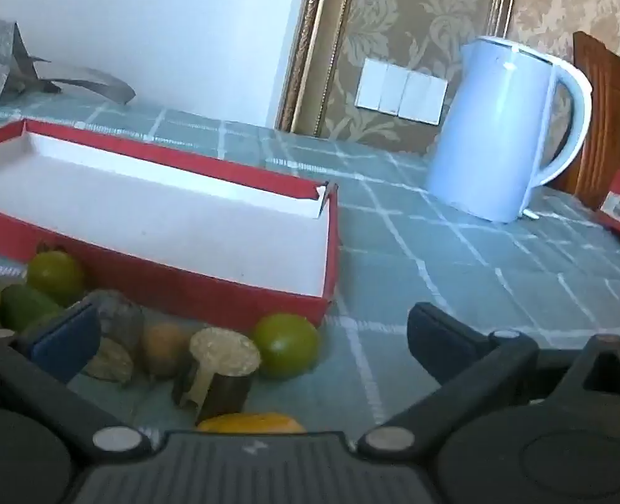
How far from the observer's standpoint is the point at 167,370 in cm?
21.0

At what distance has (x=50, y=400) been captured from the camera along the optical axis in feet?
0.209

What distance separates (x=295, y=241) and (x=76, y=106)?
0.420 meters

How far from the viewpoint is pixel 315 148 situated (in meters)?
0.689

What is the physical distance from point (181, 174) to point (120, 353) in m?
0.262

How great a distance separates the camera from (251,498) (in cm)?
5.0

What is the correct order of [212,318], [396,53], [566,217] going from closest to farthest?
[212,318], [566,217], [396,53]

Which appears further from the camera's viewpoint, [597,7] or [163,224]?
[597,7]

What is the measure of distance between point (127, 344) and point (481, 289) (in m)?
0.311

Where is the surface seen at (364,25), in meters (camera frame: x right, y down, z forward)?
(0.105, -0.392, 0.748)

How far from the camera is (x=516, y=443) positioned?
0.188 ft

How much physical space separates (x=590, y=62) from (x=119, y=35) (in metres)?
1.015

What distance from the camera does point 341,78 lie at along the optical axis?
785mm

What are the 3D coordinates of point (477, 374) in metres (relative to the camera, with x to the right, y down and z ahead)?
(0.031, 0.023, 0.079)

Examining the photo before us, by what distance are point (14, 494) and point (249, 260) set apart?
0.984ft

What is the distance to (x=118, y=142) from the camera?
415mm

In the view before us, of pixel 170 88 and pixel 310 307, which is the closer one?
pixel 310 307

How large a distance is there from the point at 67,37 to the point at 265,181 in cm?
60.4

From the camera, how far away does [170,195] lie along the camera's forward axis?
1.320 feet

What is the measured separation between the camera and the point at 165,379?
0.216 metres

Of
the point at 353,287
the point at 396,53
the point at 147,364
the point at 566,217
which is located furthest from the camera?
the point at 396,53

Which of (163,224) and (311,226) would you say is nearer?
(163,224)

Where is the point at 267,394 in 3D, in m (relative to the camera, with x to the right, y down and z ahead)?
(-0.020, 0.073, 0.231)
